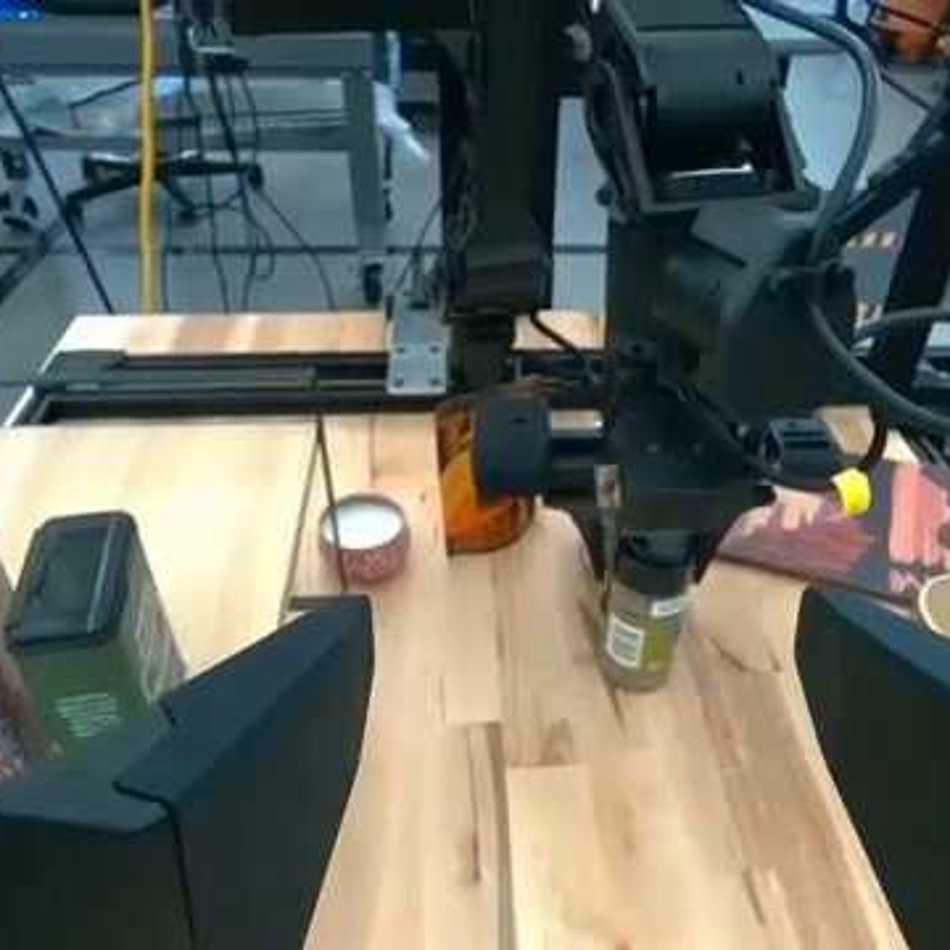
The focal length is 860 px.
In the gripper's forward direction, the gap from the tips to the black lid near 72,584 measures 14.1 cm.
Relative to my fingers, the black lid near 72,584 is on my left.
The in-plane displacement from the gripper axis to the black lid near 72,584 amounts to 14.9 cm to the left and 6.4 cm down.
